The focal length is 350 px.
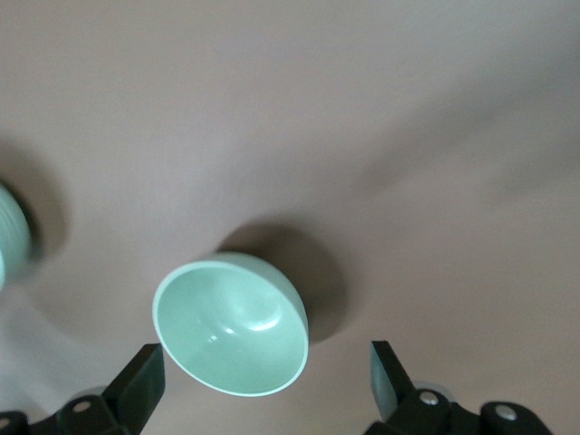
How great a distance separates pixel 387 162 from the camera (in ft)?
0.85

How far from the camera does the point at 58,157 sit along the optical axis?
0.32 metres

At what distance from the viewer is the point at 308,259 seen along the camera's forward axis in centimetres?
30.4

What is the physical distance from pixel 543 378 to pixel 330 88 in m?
0.30

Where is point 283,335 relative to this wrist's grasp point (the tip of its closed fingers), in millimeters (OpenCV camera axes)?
(3, 47, 155)

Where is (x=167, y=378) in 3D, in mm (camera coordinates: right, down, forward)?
(-147, 187, 409)

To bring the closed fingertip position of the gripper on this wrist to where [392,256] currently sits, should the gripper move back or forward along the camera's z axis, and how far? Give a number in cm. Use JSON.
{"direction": "forward", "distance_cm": 12.1}

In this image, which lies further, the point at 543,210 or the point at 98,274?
the point at 98,274

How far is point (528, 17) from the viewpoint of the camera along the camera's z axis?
207mm

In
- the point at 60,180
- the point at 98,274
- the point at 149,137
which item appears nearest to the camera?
the point at 149,137

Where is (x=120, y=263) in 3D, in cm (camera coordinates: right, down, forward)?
(-17.6, 4.5, 35.6)

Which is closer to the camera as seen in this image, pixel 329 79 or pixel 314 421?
pixel 329 79

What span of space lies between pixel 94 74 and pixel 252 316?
24.9cm

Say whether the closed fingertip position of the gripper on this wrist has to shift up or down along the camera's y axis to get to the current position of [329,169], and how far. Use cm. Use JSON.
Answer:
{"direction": "up", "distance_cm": 9.8}

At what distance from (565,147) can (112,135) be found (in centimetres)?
34.4

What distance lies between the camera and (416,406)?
0.10m

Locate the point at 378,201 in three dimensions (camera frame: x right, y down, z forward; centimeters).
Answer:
(6.6, -1.3, 27.0)

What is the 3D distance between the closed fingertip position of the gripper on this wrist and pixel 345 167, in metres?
0.15

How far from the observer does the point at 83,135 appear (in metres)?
0.31

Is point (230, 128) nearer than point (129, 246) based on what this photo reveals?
Yes

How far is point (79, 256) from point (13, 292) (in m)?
0.13

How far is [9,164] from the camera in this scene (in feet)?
1.12

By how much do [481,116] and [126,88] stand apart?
0.881 ft

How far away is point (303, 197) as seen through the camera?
0.28 m

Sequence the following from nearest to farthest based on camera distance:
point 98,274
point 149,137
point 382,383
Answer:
point 382,383
point 149,137
point 98,274

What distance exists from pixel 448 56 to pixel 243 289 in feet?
0.80

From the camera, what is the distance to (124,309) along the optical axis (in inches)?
14.96
